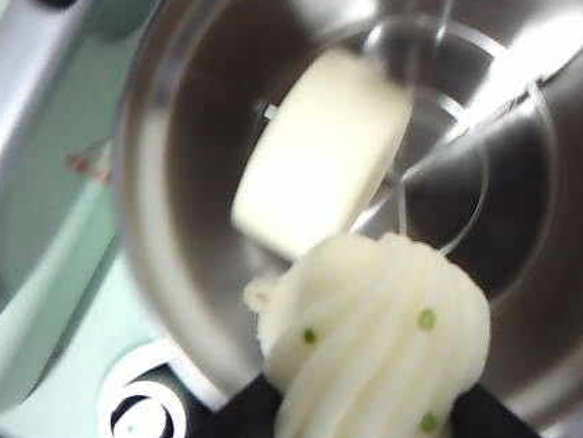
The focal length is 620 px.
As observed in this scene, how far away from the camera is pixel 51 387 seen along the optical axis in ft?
0.871

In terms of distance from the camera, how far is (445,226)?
9.37 inches

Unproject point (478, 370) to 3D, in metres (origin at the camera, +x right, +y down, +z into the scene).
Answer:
(0.033, 0.027, 0.106)

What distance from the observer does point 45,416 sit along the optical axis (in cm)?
26.6

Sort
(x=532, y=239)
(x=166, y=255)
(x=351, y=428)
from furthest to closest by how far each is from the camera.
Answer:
(x=532, y=239) > (x=166, y=255) > (x=351, y=428)

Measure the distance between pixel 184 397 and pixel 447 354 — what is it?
0.515ft

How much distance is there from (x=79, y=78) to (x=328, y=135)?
0.275 ft

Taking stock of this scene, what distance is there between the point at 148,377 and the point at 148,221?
0.305 ft

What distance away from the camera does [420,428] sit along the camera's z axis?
0.327ft

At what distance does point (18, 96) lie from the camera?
19.3cm

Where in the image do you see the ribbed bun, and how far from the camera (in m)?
(375, 381), 0.101 m

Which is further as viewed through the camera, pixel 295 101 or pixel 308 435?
pixel 295 101

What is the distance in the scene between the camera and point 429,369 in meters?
0.101

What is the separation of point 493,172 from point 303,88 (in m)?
0.086

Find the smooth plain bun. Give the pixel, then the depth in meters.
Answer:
(320, 153), 0.179 meters

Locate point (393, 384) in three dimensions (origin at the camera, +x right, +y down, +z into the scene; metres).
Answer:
(0.017, 0.027, 0.100)

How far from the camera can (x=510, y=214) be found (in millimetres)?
216

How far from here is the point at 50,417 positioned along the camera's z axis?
0.266 meters

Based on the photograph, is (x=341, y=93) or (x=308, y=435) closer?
(x=308, y=435)
